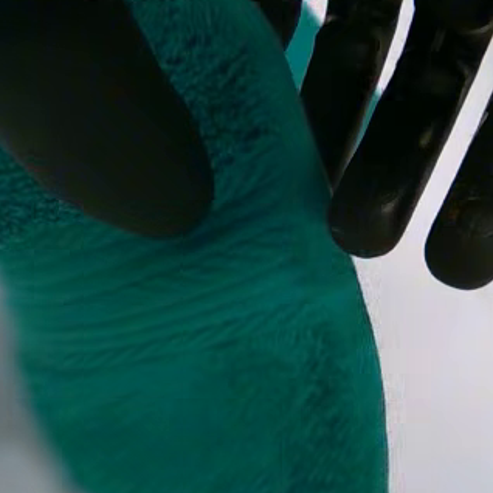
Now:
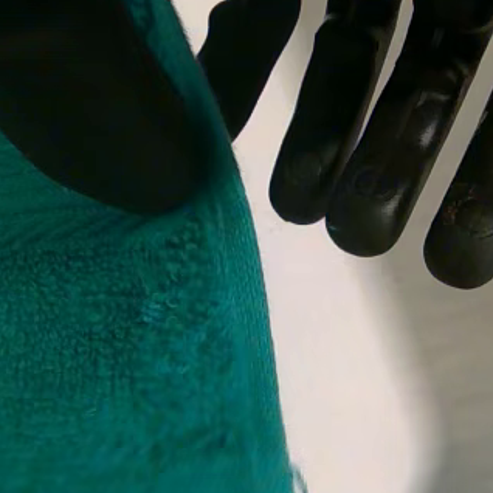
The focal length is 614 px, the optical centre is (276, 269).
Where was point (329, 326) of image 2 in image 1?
out of view
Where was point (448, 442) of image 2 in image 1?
out of view
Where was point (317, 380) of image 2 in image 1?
out of view
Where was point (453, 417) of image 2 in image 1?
out of view
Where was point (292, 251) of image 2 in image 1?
out of view
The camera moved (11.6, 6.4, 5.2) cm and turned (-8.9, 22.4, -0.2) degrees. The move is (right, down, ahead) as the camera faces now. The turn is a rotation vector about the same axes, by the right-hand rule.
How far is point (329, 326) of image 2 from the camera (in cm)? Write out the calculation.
In image 1: out of view, so can't triangulate
Depth ≈ 60.4 cm
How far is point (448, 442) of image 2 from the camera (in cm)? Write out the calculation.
In image 1: out of view, so can't triangulate
Depth ≈ 70.8 cm
